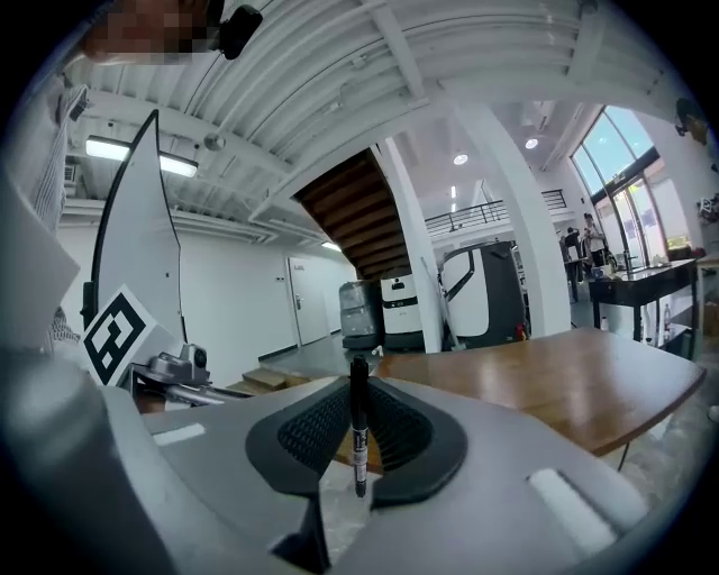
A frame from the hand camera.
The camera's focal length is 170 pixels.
<question>Tell me how far into the scene the surface at x=292, y=276 sits, measured from the camera. [meters] Tell me briefly.</question>
<answer>3.44 meters.</answer>
<question>Tell me how far into the scene the thin black marker at pixel x=357, y=418 sits, measured from the camera. [meters] Tell me briefly.</question>
<answer>0.10 meters.</answer>
<question>Tell me how far into the scene the surface at x=261, y=303 sits, measured from the camera. [meters] Tell me briefly.</question>
<answer>2.77 meters.</answer>
<question>Tell me how far into the scene the surface at x=300, y=142 sits, measured from the camera. [meters] Tell me briefly.</question>
<answer>1.43 meters.</answer>
<question>Tell me how far into the scene the surface at x=249, y=283 sits, measured from the camera. [meters] Tell me briefly.</question>
<answer>2.65 meters.</answer>
<question>Tell me how far into the scene the surface at x=440, y=359 sits, measured from the camera. [meters] Tell me briefly.</question>
<answer>0.62 meters.</answer>
<question>Out of the surface at x=428, y=325 and the surface at x=320, y=317, which one is the farther away? Answer in a sentence.</question>
<answer>The surface at x=320, y=317 is farther.</answer>
